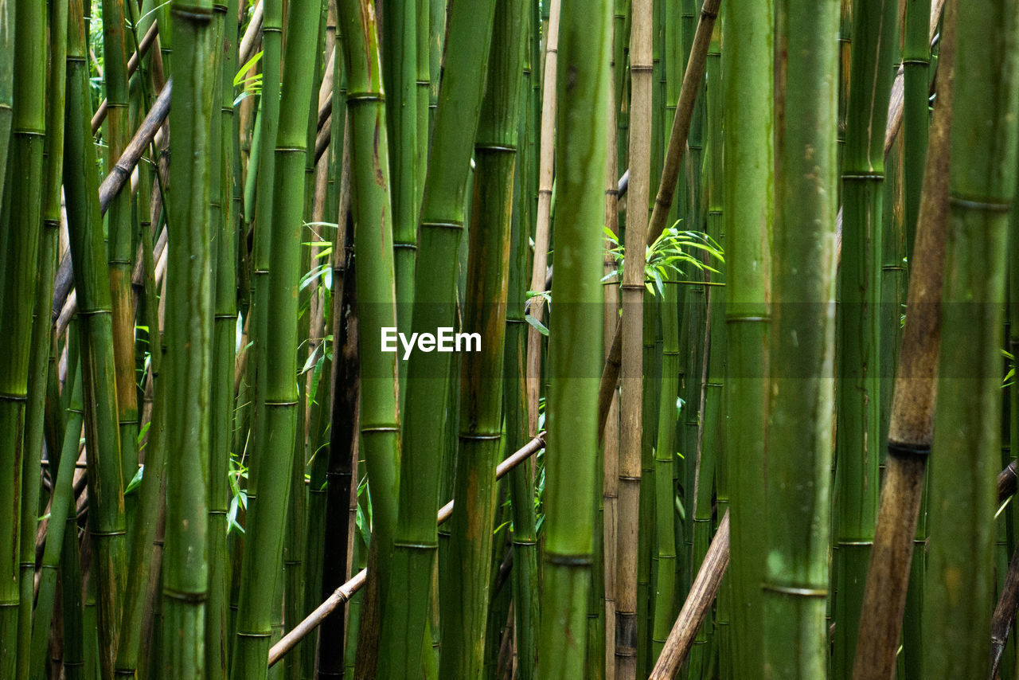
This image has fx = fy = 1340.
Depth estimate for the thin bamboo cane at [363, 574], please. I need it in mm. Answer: I'd say 2508 mm.
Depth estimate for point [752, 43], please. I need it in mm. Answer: I'd say 1529 mm.
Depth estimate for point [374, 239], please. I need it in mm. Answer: I'd say 1754 mm.
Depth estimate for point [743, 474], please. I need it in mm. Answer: I'd say 1558 mm.
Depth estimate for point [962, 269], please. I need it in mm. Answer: I'd say 1442 mm.
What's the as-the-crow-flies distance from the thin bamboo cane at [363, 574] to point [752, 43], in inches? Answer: About 53.7 in, straight-line.
